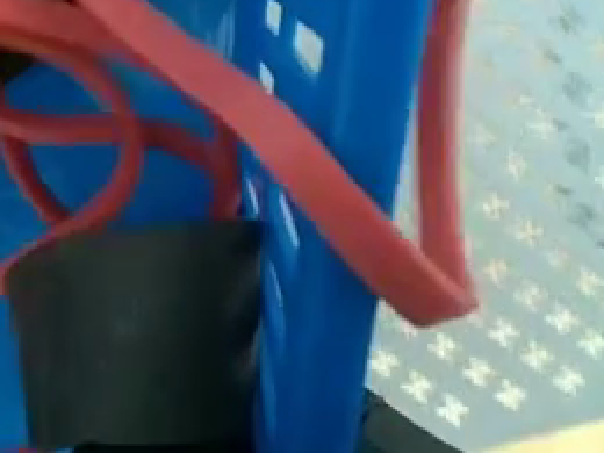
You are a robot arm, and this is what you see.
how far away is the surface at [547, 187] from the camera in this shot 19.5 cm
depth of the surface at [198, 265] 8.5 cm
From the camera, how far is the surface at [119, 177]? 15.8 cm
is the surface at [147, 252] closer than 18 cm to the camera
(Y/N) Y
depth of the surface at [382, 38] 5.7 cm
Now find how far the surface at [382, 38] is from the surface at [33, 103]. 12.6 cm
